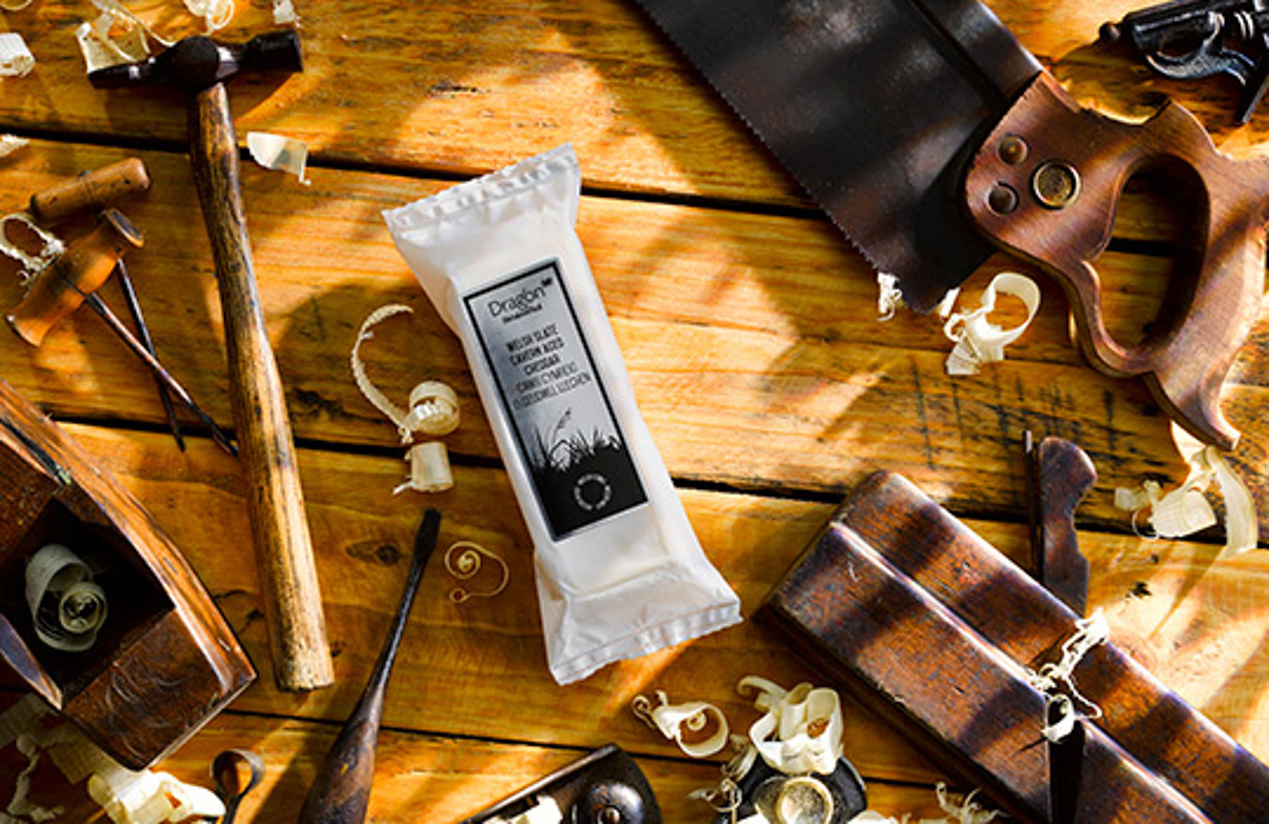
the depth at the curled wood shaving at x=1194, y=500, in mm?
612
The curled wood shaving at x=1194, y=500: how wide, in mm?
38
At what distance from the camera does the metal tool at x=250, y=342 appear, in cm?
58.3
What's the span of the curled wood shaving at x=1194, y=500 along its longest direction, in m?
0.058
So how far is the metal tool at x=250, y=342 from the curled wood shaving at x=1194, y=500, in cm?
39.0
